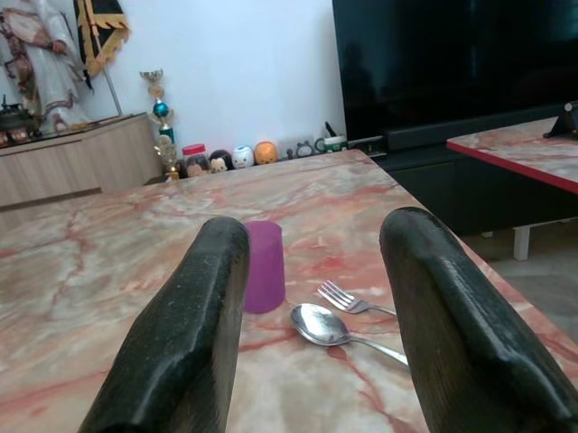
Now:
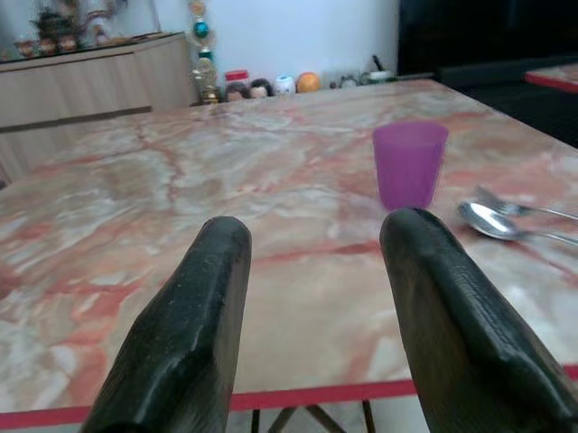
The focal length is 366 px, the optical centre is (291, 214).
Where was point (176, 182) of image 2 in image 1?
[71, 279]
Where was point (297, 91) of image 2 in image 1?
[255, 160]
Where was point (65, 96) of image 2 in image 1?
[16, 183]
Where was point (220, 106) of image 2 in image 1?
[159, 187]
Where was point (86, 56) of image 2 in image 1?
[34, 146]
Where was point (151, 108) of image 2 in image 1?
[101, 189]
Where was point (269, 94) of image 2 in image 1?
[226, 165]
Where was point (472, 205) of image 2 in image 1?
[305, 306]
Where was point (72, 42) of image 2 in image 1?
[23, 134]
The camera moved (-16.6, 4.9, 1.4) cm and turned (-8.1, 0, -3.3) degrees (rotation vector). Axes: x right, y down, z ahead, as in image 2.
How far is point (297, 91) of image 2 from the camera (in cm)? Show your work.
Match in image 1: (255, 160)
Lens distortion: small
Corrected for the turn = (255, 160) rotated by (8.1, 0, 3.3) degrees = (259, 104)
Parallax in x = 259 - 297 = -38 px
Pixels from centre = 259 - 291 = -32 px
Depth = (focal length * move right - pixels from centre * move ahead) / parallax = (366 * (-16.6) - (-32) * 1.4) / (-38) = (-6075.6 - (-44.8)) / (-38) = -6030.8 / (-38) = 158.7 cm
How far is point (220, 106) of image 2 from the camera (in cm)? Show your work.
Match in image 1: (159, 187)
Lens distortion: small
Corrected for the turn = (159, 187) rotated by (8.1, 0, 3.3) degrees = (159, 126)
Parallax in x = 159 - 220 = -61 px
Pixels from centre = 159 - 291 = -132 px
Depth = (focal length * move right - pixels from centre * move ahead) / parallax = (366 * (-16.6) - (-132) * 1.4) / (-61) = (-6075.6 - (-184.8)) / (-61) = -5890.8 / (-61) = 96.6 cm
